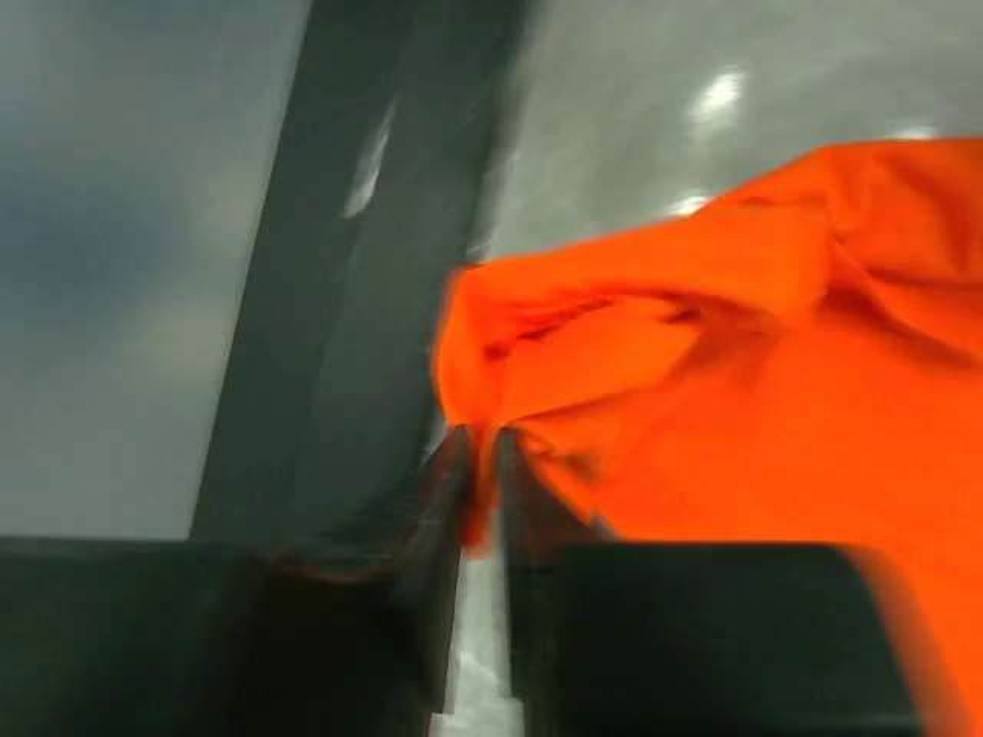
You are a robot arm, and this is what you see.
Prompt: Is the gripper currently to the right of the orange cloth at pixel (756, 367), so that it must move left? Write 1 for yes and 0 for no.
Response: 0

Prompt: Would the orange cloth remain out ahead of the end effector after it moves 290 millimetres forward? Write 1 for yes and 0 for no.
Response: 0

